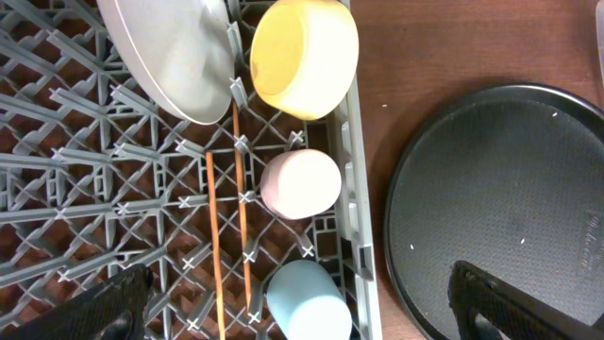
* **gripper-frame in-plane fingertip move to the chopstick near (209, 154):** 10.5 centimeters left, 6.3 centimeters down
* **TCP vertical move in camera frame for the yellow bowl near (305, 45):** up
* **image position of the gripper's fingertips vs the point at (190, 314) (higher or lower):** higher
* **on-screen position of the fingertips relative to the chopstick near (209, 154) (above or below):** below
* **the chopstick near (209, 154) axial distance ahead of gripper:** 24.6 centimeters
